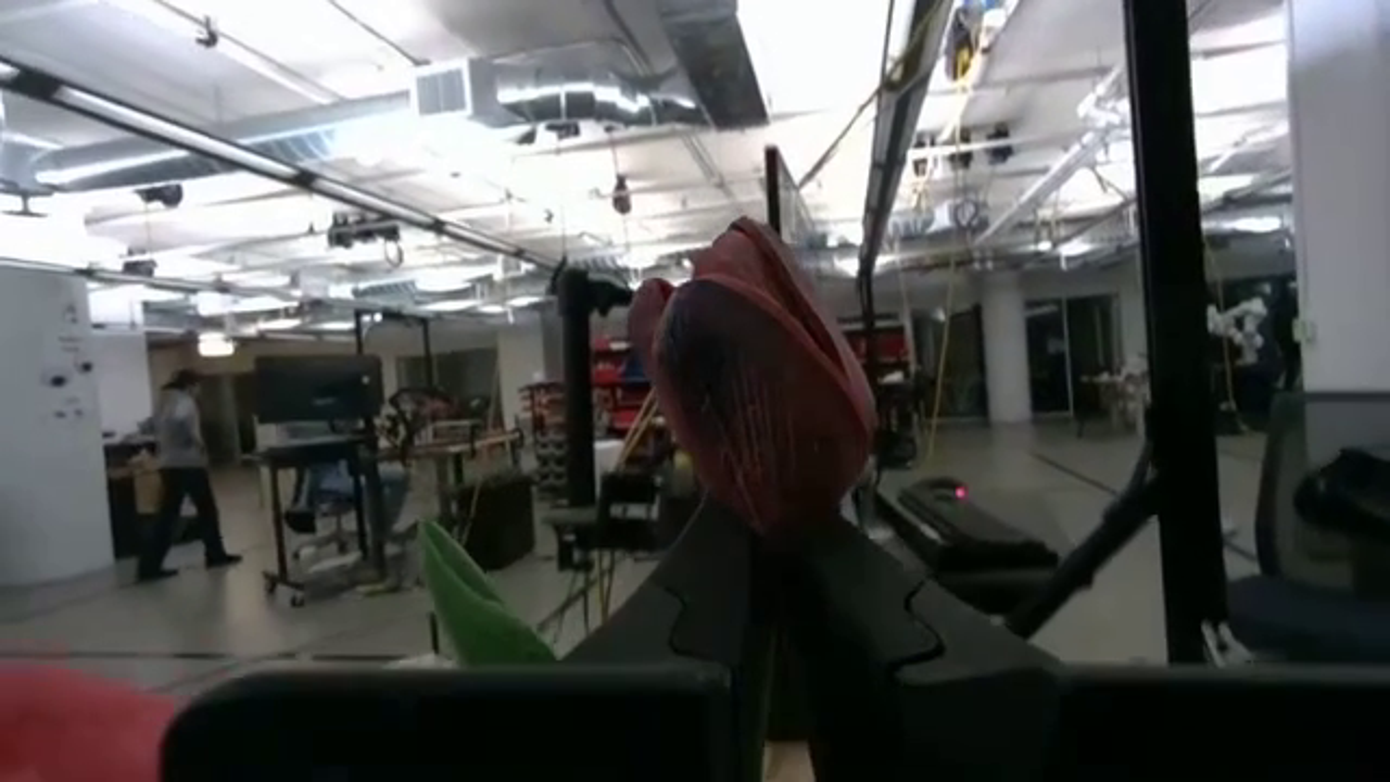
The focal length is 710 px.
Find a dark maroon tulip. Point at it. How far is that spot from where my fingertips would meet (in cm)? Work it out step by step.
Where the fingertips would meet: pixel (766, 522), depth ~ 11.0 cm
Dark maroon tulip: pixel (759, 396), depth ~ 9.0 cm
Forward = object depth - fingertip depth = 9.0 - 11.0 = -2.0 cm
Right of the fingertips ~ -0.3 cm
Down from the fingertips ~ -1.9 cm
Total distance = sqrt(forward**2 + right**2 + down**2) = sqrt((-2.0)**2 + (-0.3)**2 + (-1.9)**2) = 2.8 cm
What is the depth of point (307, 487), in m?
3.700
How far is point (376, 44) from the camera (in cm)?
267.9
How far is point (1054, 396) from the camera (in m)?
4.246
